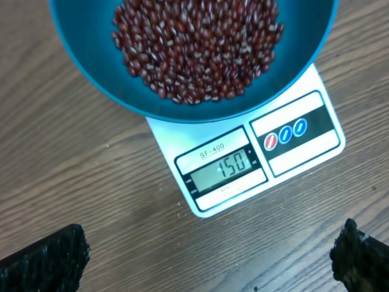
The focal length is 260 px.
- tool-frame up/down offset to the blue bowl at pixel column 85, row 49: 0.055 m up.
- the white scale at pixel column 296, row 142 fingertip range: 0.163 m.
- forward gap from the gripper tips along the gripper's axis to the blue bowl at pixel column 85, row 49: 0.107 m.
